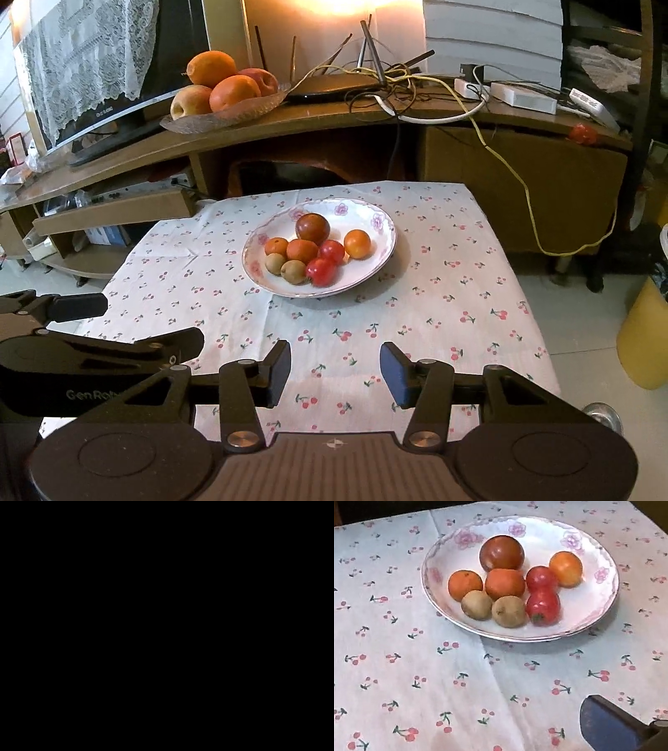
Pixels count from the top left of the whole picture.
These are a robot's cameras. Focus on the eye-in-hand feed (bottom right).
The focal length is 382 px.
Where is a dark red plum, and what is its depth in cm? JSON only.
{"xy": [501, 553], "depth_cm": 35.5}
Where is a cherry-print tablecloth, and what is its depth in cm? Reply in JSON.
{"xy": [361, 653], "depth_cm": 32.4}
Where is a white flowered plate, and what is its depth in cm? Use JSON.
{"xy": [599, 589], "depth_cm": 33.7}
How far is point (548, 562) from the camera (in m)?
0.388
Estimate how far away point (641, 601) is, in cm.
34.9
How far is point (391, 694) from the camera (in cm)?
29.1
